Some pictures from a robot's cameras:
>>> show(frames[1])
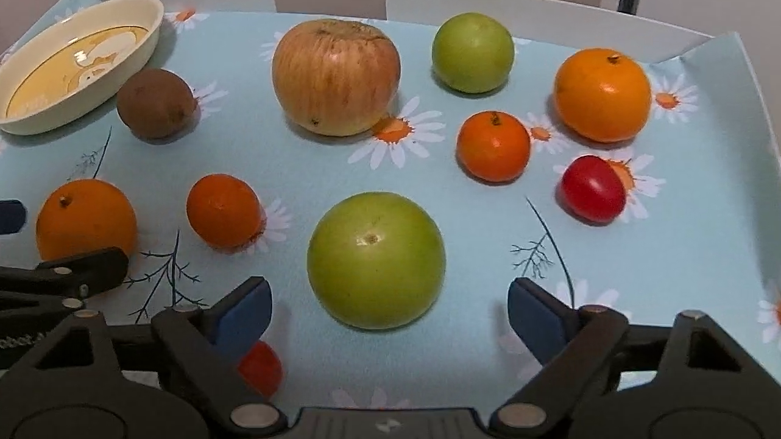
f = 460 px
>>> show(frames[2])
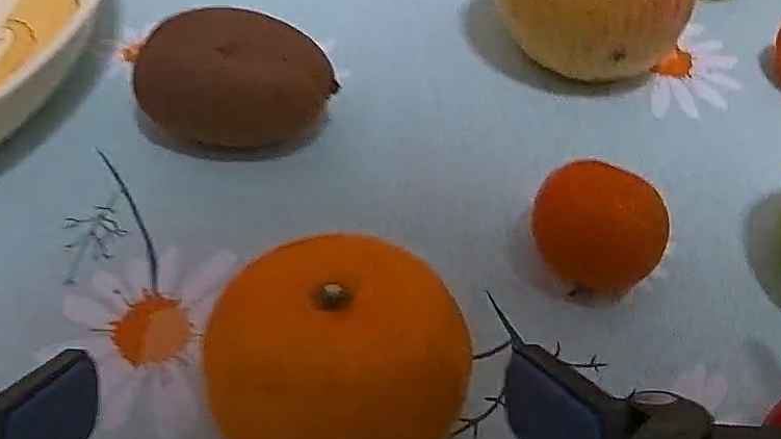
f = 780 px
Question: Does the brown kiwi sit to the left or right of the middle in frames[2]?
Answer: Left

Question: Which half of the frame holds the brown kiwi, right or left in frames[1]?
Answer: Left

